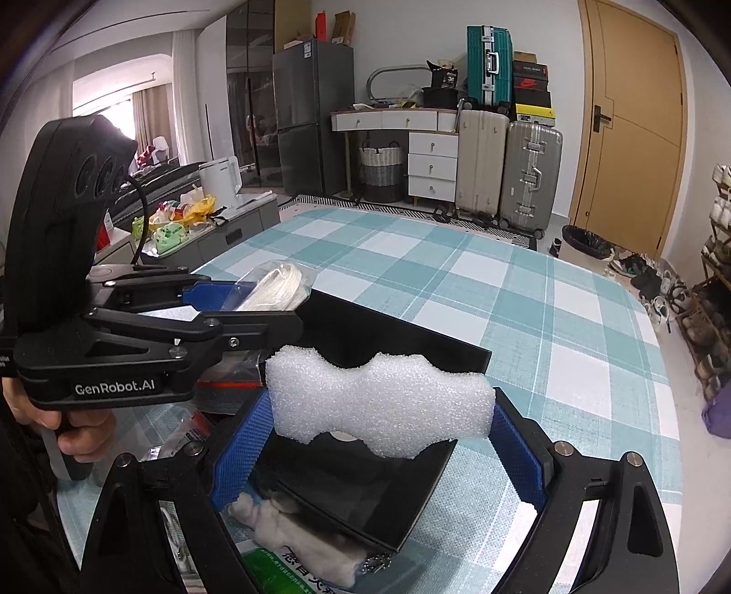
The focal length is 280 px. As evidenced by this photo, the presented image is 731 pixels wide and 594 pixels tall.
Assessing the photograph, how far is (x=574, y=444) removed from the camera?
0.540 ft

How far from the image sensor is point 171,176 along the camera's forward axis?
4.225ft

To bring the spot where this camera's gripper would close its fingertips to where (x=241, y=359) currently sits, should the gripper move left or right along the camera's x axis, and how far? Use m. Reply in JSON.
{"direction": "left", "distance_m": 0.072}

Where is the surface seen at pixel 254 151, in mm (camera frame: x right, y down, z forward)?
(-1286, -1707, 2320)

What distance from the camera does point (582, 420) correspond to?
180 millimetres

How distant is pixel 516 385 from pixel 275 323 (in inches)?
7.77

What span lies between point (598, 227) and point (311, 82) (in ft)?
8.135

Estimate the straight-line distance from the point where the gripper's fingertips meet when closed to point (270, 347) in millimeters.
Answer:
59

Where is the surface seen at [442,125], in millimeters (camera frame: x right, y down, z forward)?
(401, -1213, 1454)

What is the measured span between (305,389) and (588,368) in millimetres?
269

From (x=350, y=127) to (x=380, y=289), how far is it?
6.357 ft

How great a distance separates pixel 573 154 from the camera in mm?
1416

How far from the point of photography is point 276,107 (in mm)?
1793

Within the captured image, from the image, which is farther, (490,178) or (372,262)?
(490,178)

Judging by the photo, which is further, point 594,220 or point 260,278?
point 594,220

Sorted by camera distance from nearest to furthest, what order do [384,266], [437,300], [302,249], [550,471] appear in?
[550,471] → [437,300] → [384,266] → [302,249]

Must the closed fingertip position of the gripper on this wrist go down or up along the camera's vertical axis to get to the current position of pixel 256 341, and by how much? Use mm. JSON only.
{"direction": "up", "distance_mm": 25}

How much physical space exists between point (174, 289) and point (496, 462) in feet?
0.786

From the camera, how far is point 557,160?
46.63 inches

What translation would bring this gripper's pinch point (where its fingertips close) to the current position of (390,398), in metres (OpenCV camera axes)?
(0.003, -0.007, -0.032)

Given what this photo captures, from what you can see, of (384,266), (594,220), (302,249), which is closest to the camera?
(384,266)

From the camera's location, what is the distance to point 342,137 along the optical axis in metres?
1.915

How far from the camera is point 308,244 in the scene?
0.434m

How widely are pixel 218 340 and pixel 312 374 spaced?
0.044 m

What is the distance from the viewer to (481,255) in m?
0.400

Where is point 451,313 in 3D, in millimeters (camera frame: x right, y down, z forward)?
(77, -3, 293)

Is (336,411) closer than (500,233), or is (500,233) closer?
(336,411)
